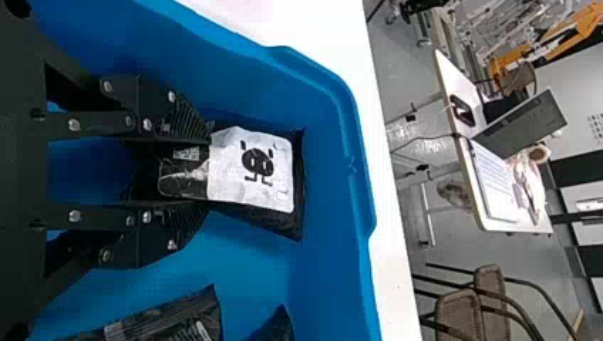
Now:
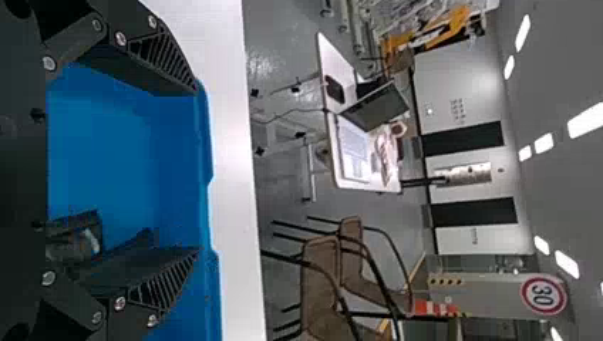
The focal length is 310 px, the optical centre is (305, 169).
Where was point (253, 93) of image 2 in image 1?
hidden
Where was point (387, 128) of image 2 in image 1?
[525, 153]
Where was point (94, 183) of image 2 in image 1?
[213, 241]
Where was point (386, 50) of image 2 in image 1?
[493, 71]
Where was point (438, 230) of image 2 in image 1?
[596, 281]
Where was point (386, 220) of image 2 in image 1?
[521, 267]
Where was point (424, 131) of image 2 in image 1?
[555, 156]
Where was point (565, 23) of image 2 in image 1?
out of view
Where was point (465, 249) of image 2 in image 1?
out of view
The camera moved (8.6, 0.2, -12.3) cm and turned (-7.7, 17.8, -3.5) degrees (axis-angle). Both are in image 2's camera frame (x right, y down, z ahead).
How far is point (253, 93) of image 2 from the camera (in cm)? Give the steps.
In image 1: hidden, so can't triangulate
Estimated depth ≈ 135.8 cm
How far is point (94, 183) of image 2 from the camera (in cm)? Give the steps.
In image 1: (213, 241)
Lens distortion: small
Corrected for the turn = (213, 241) rotated by (7.7, -17.8, 3.5) degrees = (93, 196)
Shift in y = 196 − 183 = 13 px
Pixels from centre = 196 − 169 = 27 px
Depth = (focal length × move down − pixels from centre × move ahead) / shift = (310 × 0.2 − 27 × (-12.3)) / 13 = (62 − (-332.1)) / 13 = 394.1 / 13 = 30.3 cm
